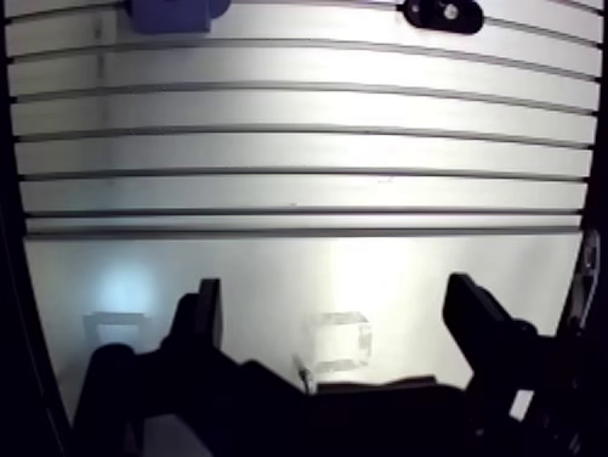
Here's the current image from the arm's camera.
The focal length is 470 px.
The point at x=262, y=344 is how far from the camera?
That's 62.4 cm.
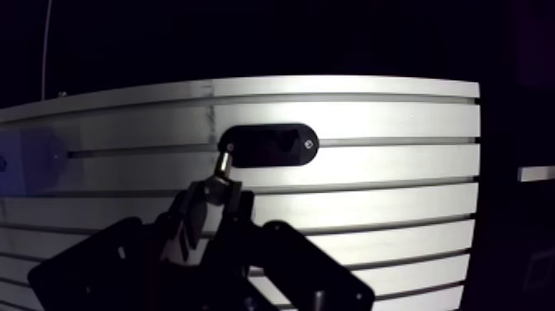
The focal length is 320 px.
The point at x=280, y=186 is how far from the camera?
That's 34.7 cm.
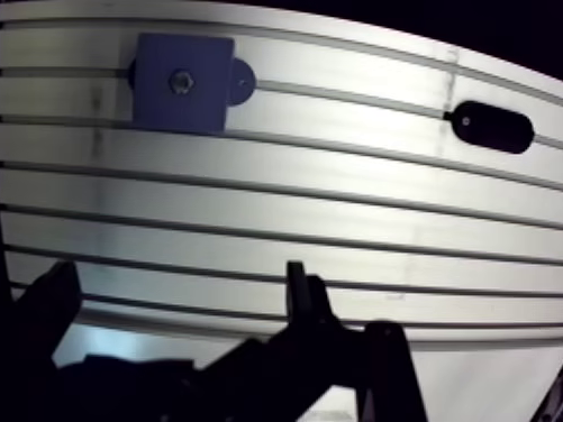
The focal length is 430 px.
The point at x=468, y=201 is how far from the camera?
That's 44.6 cm.
